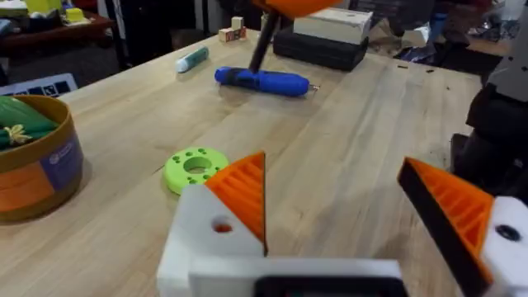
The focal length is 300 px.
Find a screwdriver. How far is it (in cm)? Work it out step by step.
Location: (285, 83)
Edge pixels: (214, 76), (318, 87)
Size in the image = sqrt((318 - 214)^2 + (87 - 76)^2) = 105 px
Actual size ≈ 23.3 cm
Depth = focal length * actual size / size in the image = 300 * 23.3 / 105 = 66.6 cm
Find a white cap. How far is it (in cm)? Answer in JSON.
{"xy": [182, 65], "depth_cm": 70.2}
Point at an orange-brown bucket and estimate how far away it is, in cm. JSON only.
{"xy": [41, 166], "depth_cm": 32.0}
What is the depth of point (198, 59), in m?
0.761
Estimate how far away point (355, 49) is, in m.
0.746
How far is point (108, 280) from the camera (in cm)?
29.4
